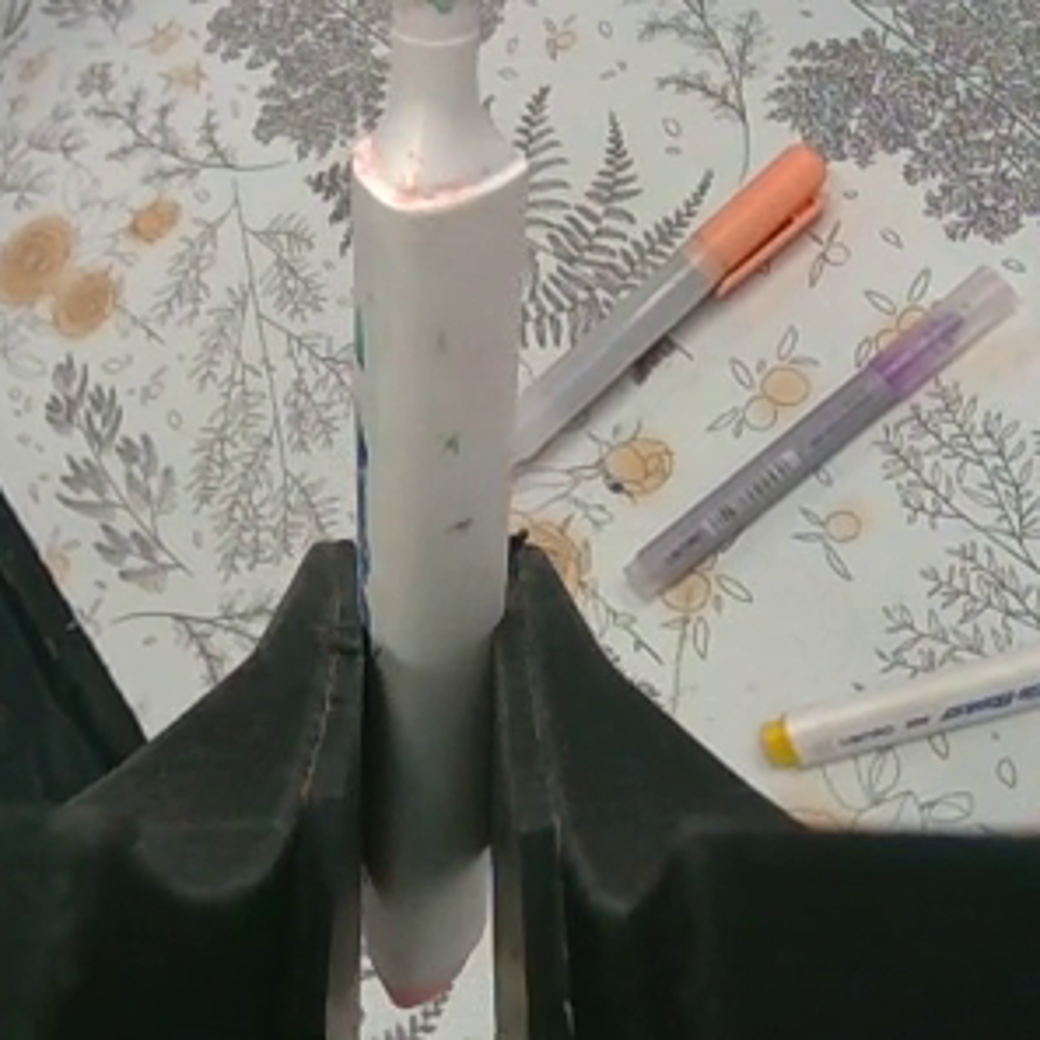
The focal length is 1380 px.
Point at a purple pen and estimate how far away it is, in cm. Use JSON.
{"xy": [985, 295], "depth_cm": 34.0}
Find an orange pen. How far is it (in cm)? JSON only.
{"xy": [782, 201], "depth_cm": 36.8}
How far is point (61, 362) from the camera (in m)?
0.487
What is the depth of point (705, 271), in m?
0.369
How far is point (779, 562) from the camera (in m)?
0.342
